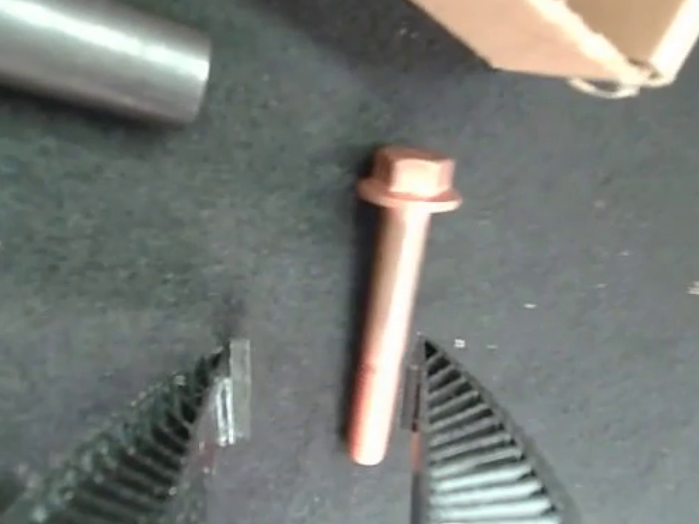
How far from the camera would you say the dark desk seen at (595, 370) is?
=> 176 mm
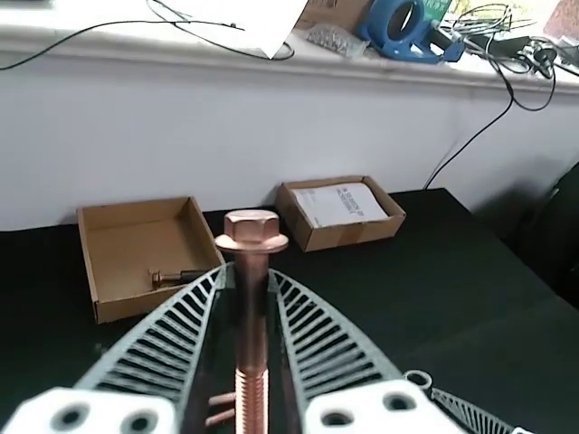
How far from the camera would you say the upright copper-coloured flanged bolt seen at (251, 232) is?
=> 125 mm
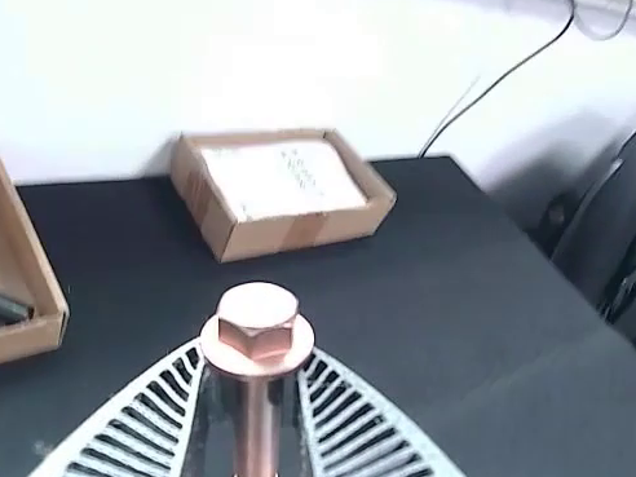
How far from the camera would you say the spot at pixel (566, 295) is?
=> 751 mm
